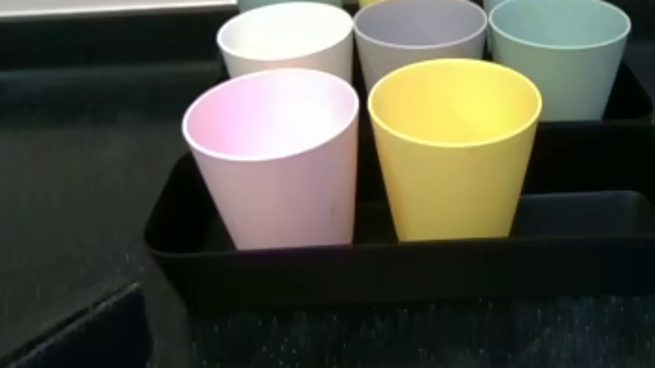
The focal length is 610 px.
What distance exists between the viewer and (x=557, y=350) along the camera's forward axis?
25.6 centimetres

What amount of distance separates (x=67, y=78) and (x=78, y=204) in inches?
7.22

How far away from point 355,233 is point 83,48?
31.8 cm

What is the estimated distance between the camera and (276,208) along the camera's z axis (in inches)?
10.24

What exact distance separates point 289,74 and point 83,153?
7.75 inches

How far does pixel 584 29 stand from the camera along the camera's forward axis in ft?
1.084

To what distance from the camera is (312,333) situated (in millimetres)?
284

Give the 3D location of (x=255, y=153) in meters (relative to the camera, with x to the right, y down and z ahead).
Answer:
(-0.035, -0.016, 0.313)

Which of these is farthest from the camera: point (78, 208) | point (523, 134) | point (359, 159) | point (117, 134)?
point (117, 134)

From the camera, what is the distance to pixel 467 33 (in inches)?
13.44

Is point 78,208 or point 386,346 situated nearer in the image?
point 386,346

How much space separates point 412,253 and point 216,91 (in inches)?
4.76

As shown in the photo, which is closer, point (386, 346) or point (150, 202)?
point (386, 346)

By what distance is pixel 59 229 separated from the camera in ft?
1.215

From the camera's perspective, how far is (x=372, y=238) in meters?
0.324

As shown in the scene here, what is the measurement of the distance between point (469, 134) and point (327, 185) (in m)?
0.083

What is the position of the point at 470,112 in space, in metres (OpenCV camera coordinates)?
(0.070, -0.035, 0.291)

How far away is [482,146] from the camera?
0.759 feet

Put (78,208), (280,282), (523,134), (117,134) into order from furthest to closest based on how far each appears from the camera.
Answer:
(117,134) > (78,208) > (280,282) > (523,134)

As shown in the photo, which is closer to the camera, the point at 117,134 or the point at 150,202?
the point at 150,202

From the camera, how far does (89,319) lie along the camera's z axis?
8.8 cm

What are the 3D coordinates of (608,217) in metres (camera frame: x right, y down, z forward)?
(0.149, 0.018, 0.309)

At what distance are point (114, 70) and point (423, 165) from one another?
366mm
